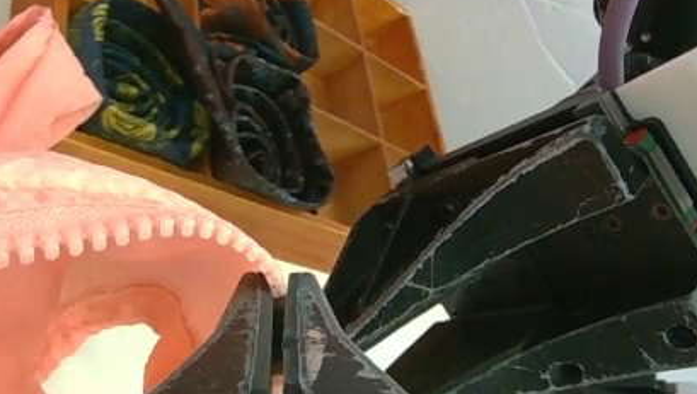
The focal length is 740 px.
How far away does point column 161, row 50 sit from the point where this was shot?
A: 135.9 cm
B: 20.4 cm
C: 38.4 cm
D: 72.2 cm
C
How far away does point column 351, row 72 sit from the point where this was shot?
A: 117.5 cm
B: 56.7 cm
B
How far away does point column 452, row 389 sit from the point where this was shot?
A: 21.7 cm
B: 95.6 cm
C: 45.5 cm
A
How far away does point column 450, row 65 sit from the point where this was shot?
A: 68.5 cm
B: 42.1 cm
A
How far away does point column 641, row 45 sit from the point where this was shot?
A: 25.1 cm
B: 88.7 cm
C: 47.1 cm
A
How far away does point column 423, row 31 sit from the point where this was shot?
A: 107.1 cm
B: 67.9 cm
B
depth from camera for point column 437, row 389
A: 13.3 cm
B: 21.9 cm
B
